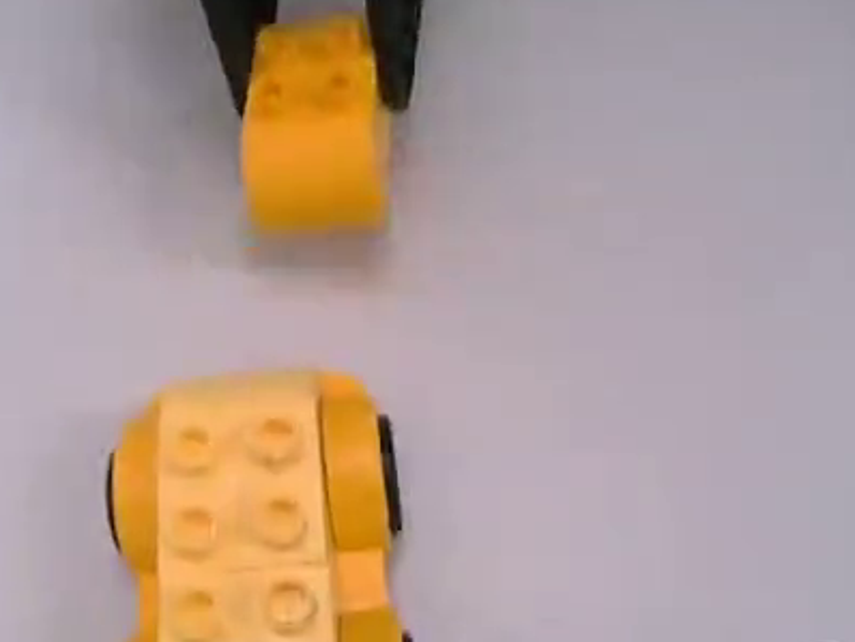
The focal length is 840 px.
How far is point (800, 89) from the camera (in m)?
0.25
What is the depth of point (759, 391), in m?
0.21
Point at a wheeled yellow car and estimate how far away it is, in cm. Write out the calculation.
Location: (252, 621)
Opposite edges: (138, 627), (392, 601)
Apparent size = sqrt((392 - 138)^2 + (627 - 601)^2) = 255 px
Real size ≈ 4.9 cm
Distance from the camera = focal length * real size / apparent size = 840 * 4.9 / 255 = 16.1 cm
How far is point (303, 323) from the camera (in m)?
0.22
